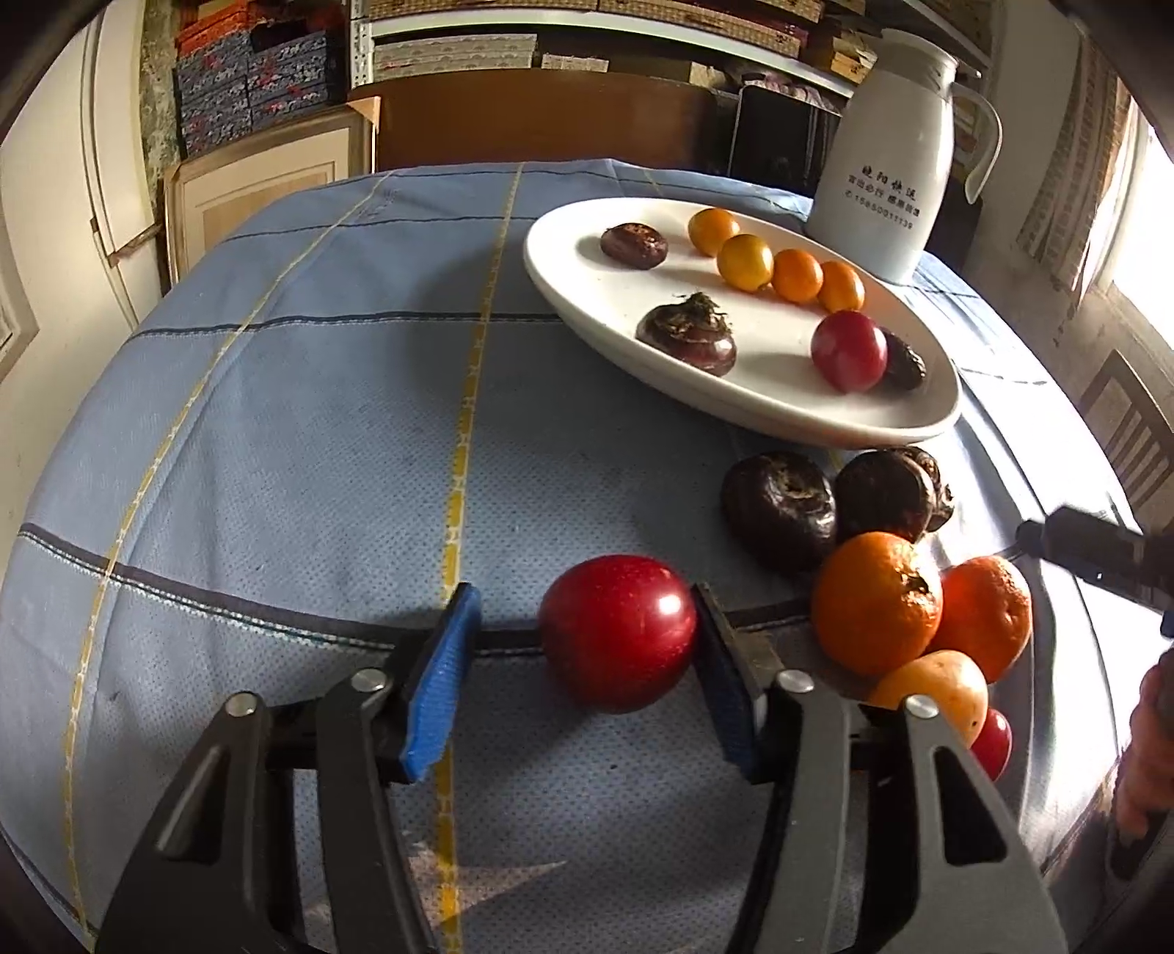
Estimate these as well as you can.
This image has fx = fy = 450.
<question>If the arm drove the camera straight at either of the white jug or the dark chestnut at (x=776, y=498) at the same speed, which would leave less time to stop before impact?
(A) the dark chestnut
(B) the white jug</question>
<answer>(A) the dark chestnut</answer>
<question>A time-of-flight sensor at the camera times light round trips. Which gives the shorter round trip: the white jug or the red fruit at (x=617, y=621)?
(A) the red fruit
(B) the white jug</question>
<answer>(A) the red fruit</answer>
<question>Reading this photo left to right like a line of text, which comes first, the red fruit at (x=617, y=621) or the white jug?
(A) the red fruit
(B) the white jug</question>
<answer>(A) the red fruit</answer>
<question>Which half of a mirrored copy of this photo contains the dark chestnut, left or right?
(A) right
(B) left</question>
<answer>(B) left</answer>
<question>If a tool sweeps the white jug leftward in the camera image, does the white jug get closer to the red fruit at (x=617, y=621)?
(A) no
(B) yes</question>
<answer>(B) yes</answer>
